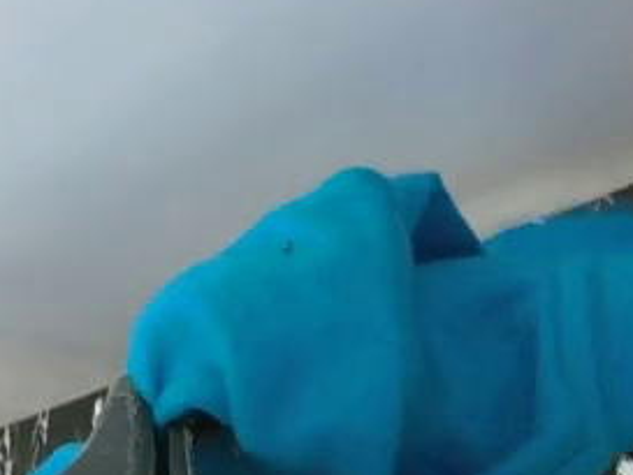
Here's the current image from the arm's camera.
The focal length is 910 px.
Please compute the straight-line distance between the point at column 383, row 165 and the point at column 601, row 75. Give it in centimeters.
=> 13.5 cm
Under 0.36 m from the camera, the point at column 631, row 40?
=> No
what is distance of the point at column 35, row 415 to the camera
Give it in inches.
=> 36.5 in
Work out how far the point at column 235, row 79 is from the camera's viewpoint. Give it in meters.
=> 0.504 m
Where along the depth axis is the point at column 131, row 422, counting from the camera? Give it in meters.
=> 0.114 m
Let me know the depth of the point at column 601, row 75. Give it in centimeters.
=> 53.3 cm
